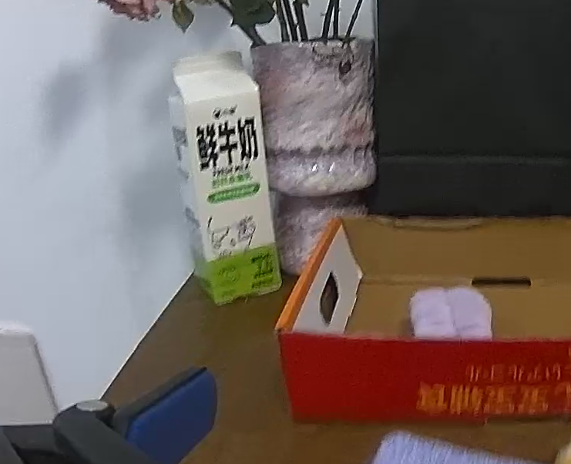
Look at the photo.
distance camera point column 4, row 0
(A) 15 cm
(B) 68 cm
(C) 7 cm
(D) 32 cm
B

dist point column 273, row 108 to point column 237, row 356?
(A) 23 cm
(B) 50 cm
A

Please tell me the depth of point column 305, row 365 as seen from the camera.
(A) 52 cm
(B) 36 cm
B

